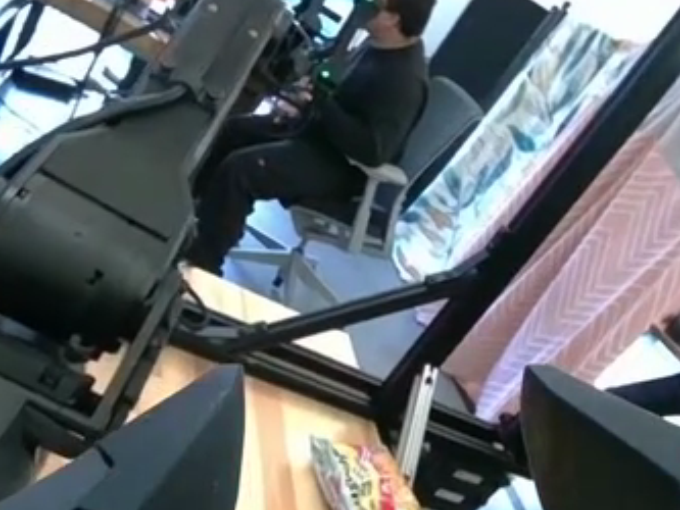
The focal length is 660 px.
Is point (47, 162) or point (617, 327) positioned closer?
point (47, 162)

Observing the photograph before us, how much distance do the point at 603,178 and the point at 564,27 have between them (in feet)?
5.582

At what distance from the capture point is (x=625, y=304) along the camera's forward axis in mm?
2737

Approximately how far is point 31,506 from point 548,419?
6.9cm

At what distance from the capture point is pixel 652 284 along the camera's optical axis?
269.2cm

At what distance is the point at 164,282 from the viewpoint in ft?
0.837

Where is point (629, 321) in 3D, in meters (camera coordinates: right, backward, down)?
(1.196, -2.743, 0.276)

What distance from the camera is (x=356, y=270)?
3274 mm

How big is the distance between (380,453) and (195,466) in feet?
2.258

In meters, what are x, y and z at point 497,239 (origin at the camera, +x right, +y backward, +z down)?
(0.178, -0.756, -0.017)

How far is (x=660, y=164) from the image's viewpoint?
2886 mm

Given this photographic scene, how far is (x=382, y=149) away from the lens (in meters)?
2.447

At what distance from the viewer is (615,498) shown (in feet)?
0.255

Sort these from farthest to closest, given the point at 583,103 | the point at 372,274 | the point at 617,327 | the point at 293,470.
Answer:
the point at 583,103
the point at 372,274
the point at 617,327
the point at 293,470

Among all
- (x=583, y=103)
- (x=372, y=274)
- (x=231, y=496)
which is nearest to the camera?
(x=231, y=496)

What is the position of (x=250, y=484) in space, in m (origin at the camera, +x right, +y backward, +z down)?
(-0.086, -0.624, 0.221)

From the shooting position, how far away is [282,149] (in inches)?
91.10

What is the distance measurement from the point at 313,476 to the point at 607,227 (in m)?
2.623

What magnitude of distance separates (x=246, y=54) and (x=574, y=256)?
9.693 feet

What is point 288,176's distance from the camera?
7.741 feet

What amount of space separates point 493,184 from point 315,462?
12.684ft

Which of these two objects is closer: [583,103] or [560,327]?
[560,327]

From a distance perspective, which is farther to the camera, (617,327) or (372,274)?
(372,274)
